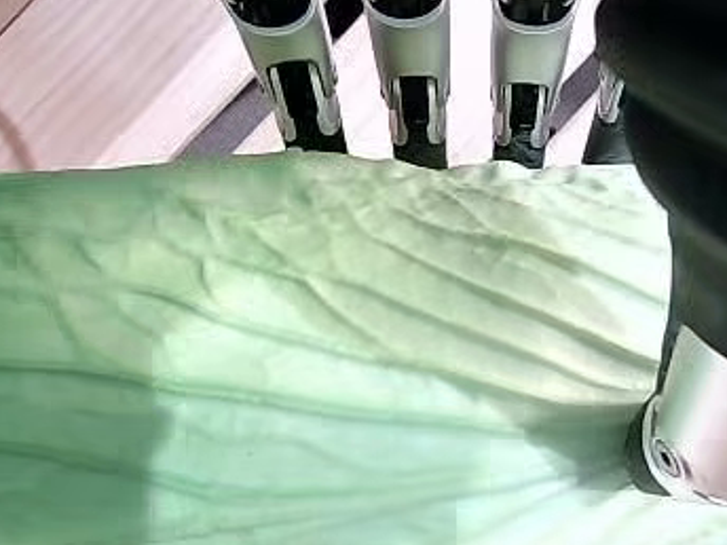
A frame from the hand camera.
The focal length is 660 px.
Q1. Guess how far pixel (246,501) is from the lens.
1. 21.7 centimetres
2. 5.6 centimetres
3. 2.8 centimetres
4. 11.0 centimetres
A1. 4. 11.0 centimetres

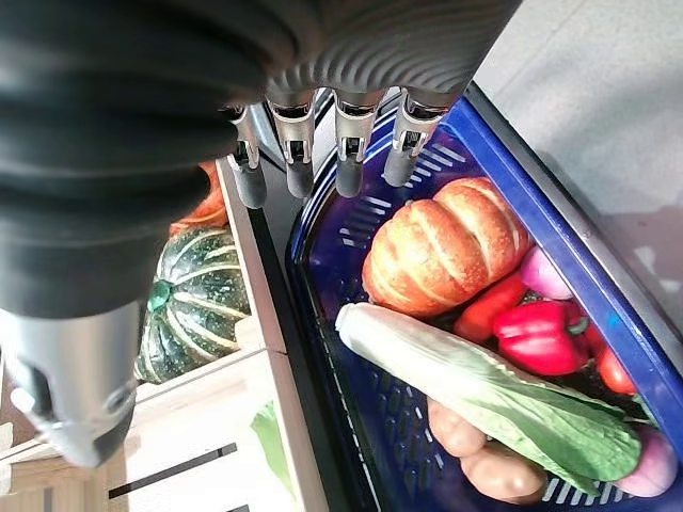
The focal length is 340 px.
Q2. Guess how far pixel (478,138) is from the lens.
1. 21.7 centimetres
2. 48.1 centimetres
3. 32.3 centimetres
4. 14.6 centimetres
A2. 3. 32.3 centimetres

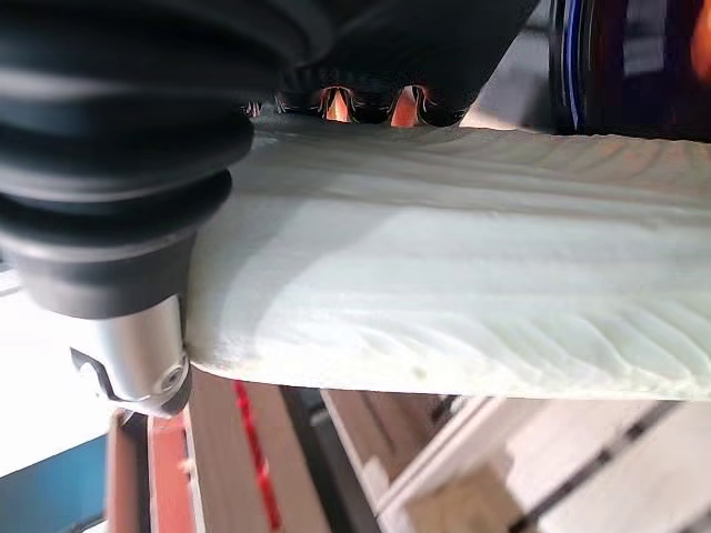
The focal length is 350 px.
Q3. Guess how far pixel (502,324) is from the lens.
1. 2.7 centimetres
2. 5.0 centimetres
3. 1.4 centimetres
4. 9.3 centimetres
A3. 4. 9.3 centimetres

